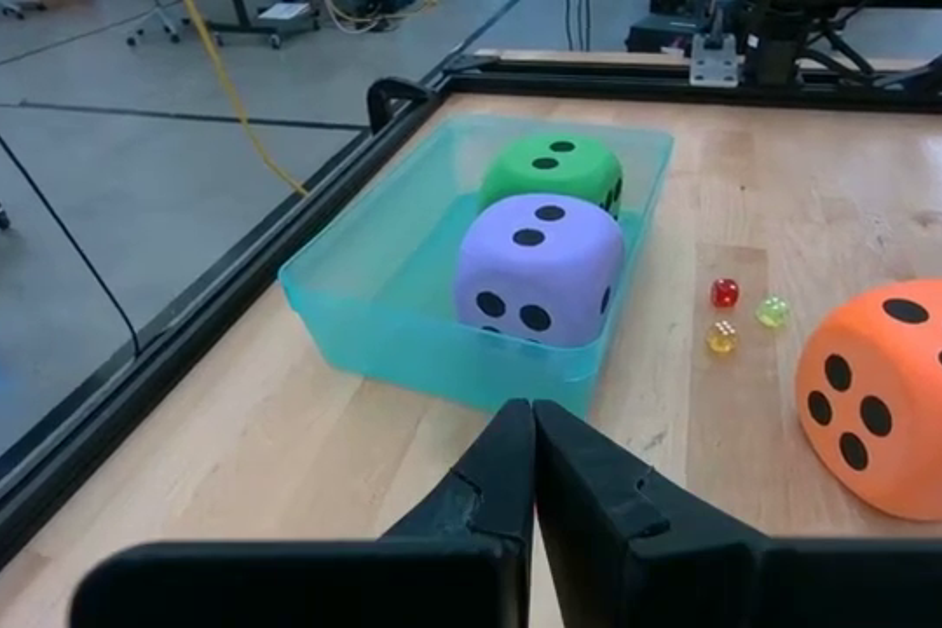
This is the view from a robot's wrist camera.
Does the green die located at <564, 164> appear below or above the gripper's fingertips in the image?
Above
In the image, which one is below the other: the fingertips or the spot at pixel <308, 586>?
The spot at pixel <308, 586>
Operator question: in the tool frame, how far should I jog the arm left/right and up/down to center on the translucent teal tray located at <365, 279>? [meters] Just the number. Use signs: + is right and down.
-0.087, 0.050
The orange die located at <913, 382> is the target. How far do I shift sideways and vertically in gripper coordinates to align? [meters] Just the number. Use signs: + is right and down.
0.159, 0.042
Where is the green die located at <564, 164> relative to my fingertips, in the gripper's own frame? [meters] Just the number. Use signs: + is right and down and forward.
0.044, -0.026, 0.276
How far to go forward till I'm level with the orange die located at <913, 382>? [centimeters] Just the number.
10.0
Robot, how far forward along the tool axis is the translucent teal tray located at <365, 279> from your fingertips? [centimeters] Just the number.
27.4
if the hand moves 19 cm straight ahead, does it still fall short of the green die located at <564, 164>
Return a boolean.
True
